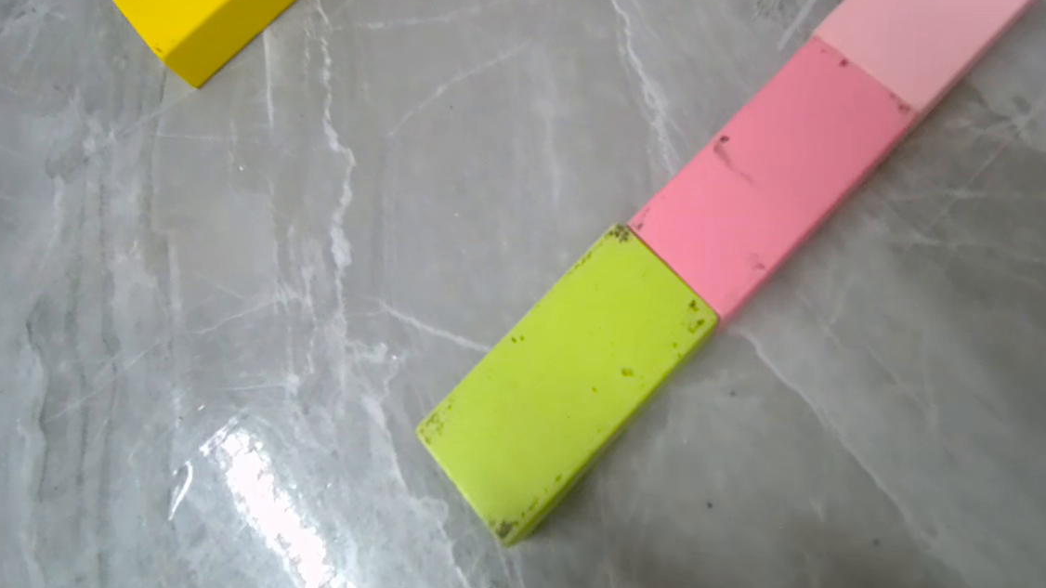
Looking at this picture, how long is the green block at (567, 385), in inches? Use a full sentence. The object referred to as the green block at (567, 385) is roughly 2.4 in long.
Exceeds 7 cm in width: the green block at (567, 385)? no
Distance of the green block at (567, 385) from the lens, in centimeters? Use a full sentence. The camera is separated from the green block at (567, 385) by 12.9 cm.
